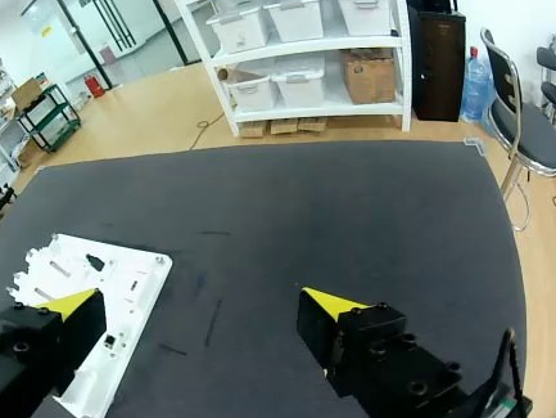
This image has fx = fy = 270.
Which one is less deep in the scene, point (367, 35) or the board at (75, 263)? The board at (75, 263)
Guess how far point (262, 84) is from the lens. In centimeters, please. 142.1 cm
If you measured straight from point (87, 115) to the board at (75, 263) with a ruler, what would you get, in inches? 134.5 in
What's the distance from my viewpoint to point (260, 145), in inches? 17.9 in
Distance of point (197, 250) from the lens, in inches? 13.5 in
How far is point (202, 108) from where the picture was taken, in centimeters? 201.4 cm
